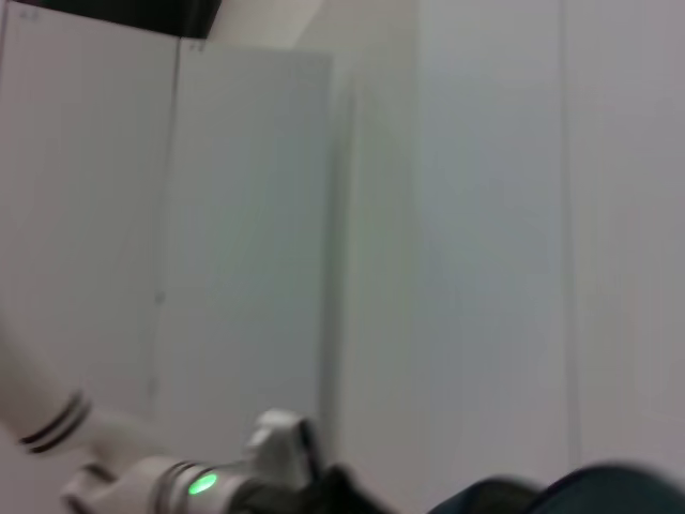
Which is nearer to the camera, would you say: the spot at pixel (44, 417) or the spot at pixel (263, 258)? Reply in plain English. The spot at pixel (44, 417).
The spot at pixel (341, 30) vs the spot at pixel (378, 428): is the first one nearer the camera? No
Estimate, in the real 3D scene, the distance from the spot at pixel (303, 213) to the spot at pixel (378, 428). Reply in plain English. It comes to 0.57 metres.
